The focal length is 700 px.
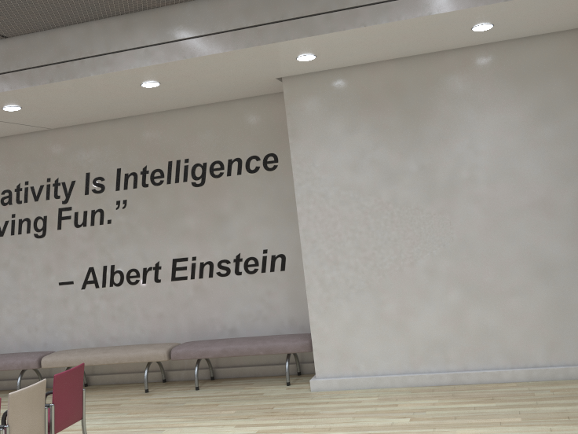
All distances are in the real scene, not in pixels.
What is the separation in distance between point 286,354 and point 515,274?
3.11m

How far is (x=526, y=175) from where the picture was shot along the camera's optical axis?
7085mm

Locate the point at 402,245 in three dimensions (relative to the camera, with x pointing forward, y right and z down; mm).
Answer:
(7464, 1224, 310)

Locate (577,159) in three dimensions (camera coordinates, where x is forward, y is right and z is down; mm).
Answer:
(6946, 2904, -581)

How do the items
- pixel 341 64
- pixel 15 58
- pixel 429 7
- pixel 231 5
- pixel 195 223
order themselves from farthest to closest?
pixel 195 223 > pixel 341 64 > pixel 15 58 > pixel 231 5 > pixel 429 7

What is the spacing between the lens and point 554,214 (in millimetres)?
7021

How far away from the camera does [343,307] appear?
25.2 ft

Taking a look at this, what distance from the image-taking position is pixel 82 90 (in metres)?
7.28

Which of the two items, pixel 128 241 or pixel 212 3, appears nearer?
pixel 212 3

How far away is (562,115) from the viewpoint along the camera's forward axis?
6.97m

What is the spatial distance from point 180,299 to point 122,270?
906 millimetres

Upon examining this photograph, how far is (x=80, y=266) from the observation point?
31.3 ft

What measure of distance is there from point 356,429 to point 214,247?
11.6 ft

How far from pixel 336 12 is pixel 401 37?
0.77 m

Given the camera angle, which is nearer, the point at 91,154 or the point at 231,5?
the point at 231,5

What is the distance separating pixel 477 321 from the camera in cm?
727

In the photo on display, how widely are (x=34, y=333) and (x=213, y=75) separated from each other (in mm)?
4836

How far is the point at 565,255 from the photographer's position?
700 centimetres

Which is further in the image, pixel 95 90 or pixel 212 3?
pixel 95 90

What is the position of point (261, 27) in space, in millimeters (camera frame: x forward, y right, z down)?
(6220, -235, -1655)

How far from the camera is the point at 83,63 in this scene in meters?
6.72

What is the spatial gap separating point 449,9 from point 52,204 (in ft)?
20.2

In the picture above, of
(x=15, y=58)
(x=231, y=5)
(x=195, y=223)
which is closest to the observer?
(x=231, y=5)
